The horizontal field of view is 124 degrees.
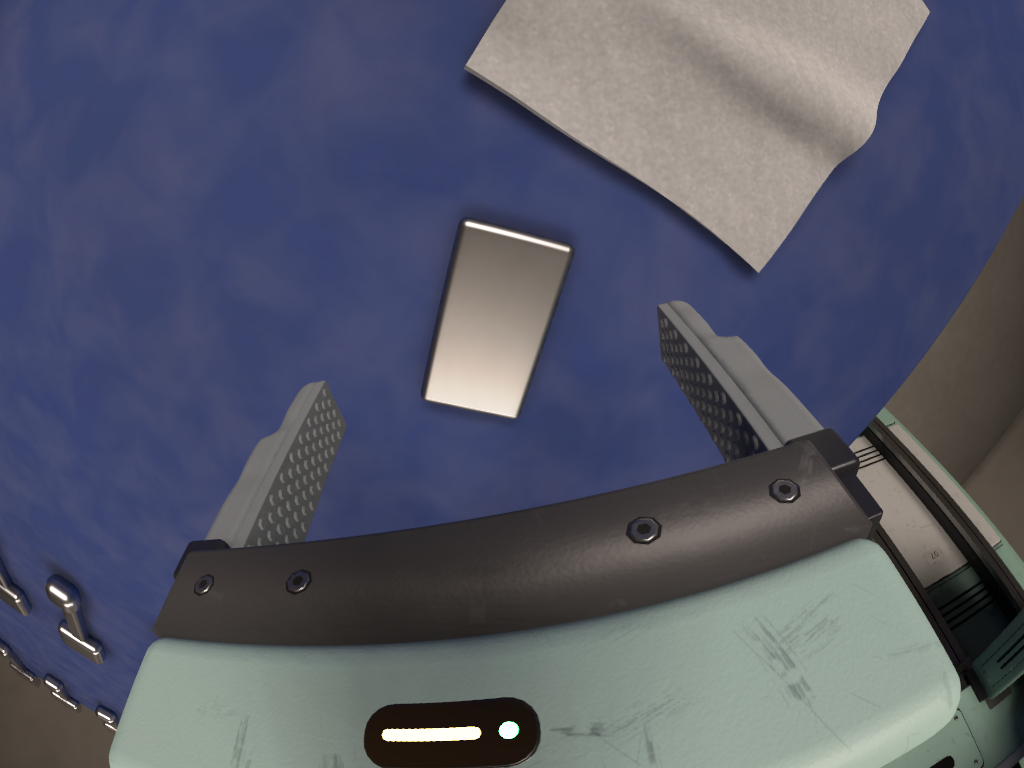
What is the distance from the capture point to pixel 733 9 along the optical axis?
13.7 cm

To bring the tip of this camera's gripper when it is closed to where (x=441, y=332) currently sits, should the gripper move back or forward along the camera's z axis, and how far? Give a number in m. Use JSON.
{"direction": "forward", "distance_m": 0.051}

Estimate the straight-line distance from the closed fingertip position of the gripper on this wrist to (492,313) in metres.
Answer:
0.05

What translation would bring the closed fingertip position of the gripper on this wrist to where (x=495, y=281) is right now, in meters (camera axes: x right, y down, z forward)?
(0.000, -0.037, 0.041)

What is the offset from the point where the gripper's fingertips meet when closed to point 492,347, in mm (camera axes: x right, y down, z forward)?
(-2, -11, 56)

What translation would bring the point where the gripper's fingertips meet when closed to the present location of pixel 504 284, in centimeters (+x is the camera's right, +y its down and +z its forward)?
(0.3, -3.6, 4.1)

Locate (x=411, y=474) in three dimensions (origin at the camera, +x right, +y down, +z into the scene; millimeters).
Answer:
(-56, 50, 254)

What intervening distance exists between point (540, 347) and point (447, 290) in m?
0.05

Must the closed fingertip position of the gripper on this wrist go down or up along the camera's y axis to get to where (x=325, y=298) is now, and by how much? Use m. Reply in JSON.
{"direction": "up", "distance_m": 0.033}

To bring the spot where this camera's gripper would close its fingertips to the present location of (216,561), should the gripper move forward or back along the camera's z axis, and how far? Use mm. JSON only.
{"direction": "back", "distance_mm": 85}

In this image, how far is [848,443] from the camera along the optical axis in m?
0.27

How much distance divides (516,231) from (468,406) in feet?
0.28

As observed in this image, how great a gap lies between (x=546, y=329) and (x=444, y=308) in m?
0.04

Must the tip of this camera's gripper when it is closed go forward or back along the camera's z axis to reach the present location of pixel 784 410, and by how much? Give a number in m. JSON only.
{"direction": "back", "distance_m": 0.066}

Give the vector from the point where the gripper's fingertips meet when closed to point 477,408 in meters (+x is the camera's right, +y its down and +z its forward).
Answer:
(-0.010, 0.017, 0.072)

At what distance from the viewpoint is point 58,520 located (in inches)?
10.96

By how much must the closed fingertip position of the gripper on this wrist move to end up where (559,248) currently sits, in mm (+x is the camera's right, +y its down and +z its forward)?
(26, -50, 35)

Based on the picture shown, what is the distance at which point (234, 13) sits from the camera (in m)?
0.13

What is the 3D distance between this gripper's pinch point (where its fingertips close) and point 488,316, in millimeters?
54

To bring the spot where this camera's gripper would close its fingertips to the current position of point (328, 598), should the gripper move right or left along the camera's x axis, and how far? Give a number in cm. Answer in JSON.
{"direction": "left", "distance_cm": 1.9}
